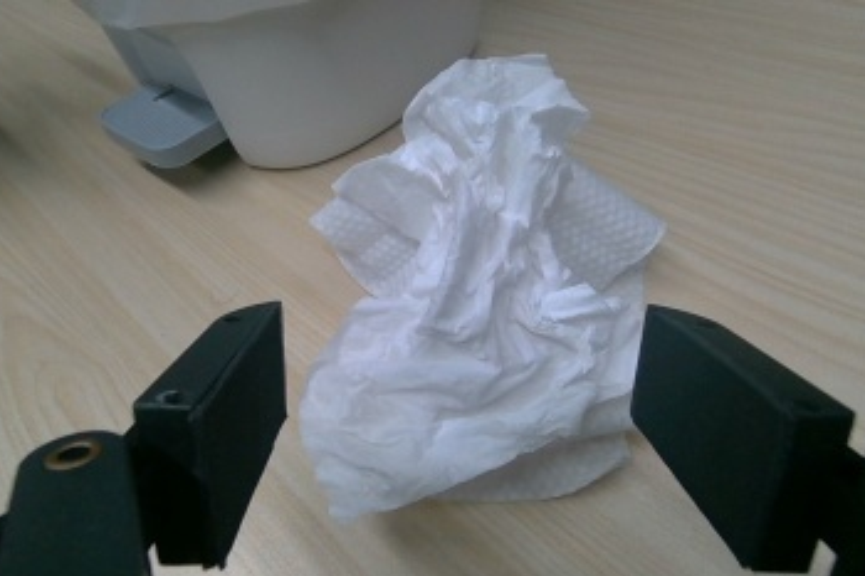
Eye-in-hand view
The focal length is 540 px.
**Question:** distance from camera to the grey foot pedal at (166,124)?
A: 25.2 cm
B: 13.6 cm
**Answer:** A: 25.2 cm

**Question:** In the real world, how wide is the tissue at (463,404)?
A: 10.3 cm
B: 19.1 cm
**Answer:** A: 10.3 cm

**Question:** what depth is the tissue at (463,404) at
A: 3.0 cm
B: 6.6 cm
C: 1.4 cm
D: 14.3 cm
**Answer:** D: 14.3 cm

